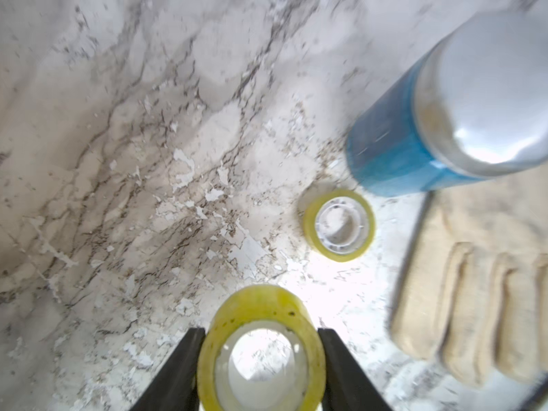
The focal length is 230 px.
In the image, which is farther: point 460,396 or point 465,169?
point 460,396

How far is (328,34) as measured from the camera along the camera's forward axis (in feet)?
0.59

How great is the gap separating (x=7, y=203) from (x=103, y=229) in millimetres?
67

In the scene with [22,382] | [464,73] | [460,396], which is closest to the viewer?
[464,73]

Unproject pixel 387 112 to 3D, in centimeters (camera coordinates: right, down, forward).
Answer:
(5.9, -4.6, 12.7)

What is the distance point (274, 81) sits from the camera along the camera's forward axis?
173mm

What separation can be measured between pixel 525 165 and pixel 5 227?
0.943 ft

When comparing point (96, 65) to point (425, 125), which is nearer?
point (425, 125)

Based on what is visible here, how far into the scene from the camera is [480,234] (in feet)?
0.57

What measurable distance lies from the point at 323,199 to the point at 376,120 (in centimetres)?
5.3

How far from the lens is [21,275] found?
0.470ft

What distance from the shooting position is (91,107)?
15.5cm

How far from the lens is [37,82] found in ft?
0.50

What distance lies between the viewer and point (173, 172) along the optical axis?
16.0cm

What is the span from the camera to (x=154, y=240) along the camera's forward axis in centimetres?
15.6

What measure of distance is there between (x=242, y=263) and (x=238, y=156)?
72mm

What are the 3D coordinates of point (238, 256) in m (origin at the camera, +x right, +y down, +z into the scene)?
(-0.026, 0.034, 0.162)

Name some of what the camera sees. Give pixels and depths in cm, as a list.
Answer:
- blue tin (407, 142): 11.6 cm
- yellow-green tape roll (261, 302): 7.4 cm
- desk (104, 178): 15.4 cm
- glove (495, 284): 17.1 cm
